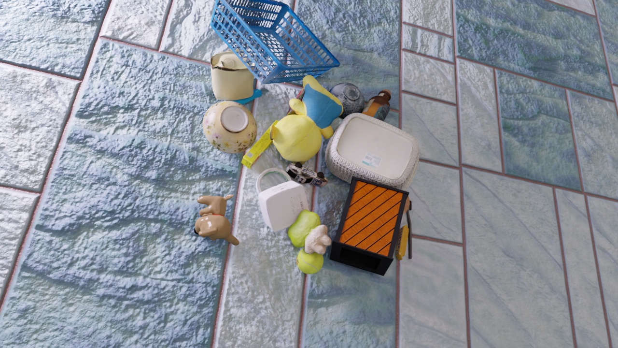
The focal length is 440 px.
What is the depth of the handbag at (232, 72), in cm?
115.9
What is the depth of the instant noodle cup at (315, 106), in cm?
121.4
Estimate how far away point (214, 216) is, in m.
0.97
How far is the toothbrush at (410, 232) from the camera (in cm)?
120.5
